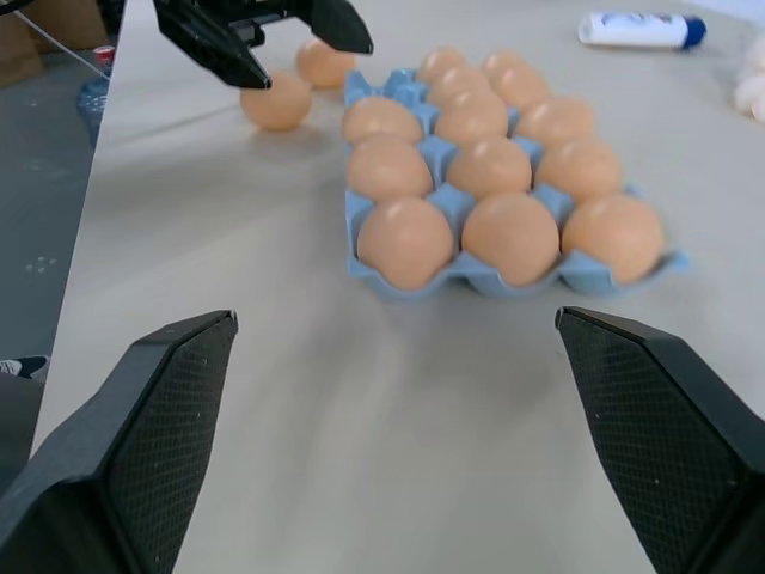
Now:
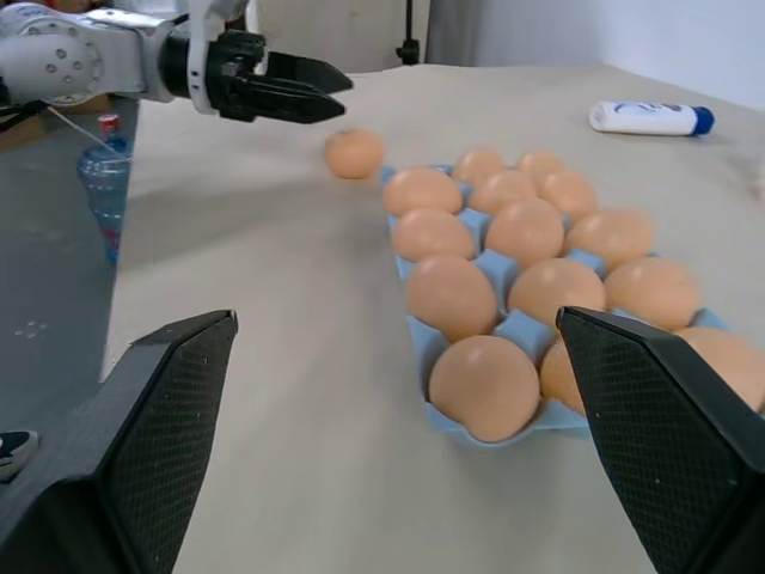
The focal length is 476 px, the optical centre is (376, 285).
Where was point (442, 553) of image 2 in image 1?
[358, 385]
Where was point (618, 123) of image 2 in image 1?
[606, 36]
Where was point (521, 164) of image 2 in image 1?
[486, 66]
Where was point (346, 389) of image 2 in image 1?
[292, 263]
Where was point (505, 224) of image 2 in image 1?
[453, 116]
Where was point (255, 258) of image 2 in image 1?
[221, 158]
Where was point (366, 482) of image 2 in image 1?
[299, 334]
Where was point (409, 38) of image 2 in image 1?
out of view
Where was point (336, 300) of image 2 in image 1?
[294, 193]
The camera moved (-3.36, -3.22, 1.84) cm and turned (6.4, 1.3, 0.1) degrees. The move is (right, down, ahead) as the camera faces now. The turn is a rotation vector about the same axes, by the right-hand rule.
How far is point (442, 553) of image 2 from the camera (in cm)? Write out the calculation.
Same point in image 1: (358, 385)
Lens distortion: small
With the camera's turn undone = (358, 385) rotated by (-6.4, -1.3, -0.1) degrees = (347, 442)
Disparity in y = 442 − 553 = -111 px
Pixels from centre = 442 − 285 = 157 px
Depth = (focal length × move down − pixels from centre × move ahead) / disparity = (476 × (-3.22) − 157 × 1.84) / (-111) = (-1532.72 − 288.88) / (-111) = -1821.6 / (-111) = 16.4 cm
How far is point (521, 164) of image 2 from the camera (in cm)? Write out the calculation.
Same point in image 1: (486, 66)
Lens distortion: small
With the camera's turn undone = (486, 66) rotated by (-6.4, -1.3, -0.1) degrees = (470, 128)
Disparity in x = 470 − 521 = -51 px
Pixels from centre = 470 − 376 = 94 px
Depth = (focal length × move right − pixels from centre × move ahead) / disparity = (476 × (-3.36) − 94 × 1.84) / (-51) = (-1599.36 − 172.96) / (-51) = -1772.32 / (-51) = 34.8 cm
